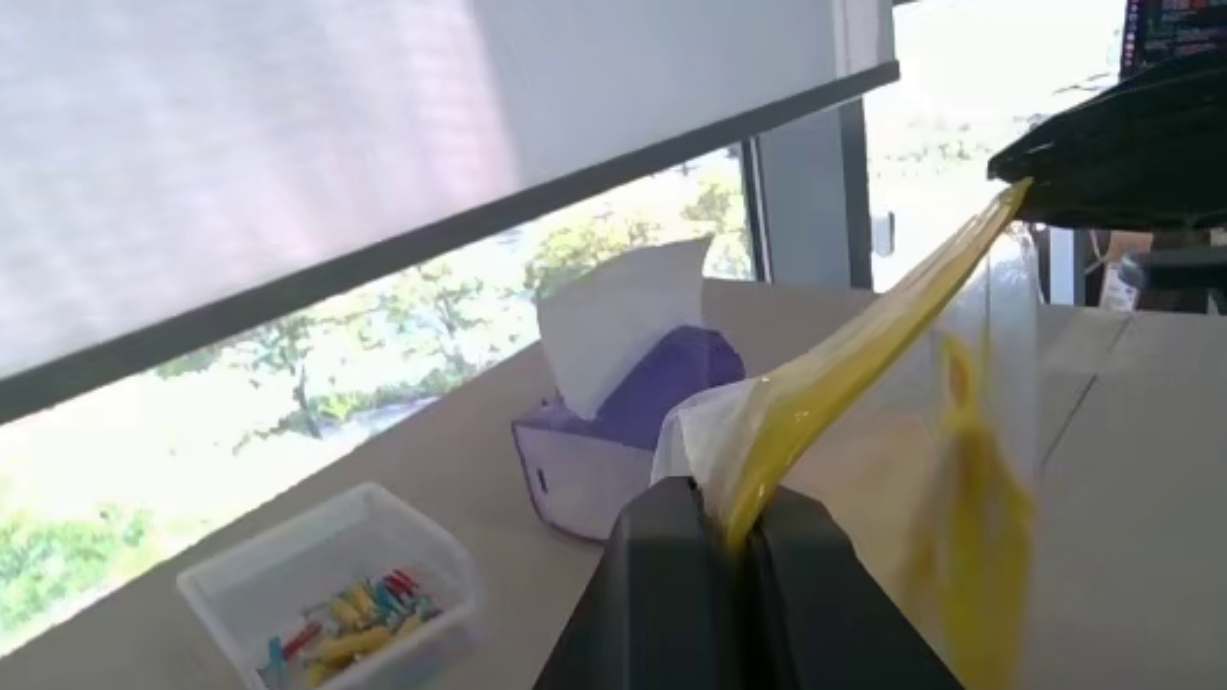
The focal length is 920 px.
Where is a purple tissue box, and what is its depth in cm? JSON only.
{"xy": [589, 468], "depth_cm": 44.0}
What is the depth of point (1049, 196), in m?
0.219
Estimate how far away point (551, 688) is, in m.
0.069
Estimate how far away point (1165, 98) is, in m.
0.212
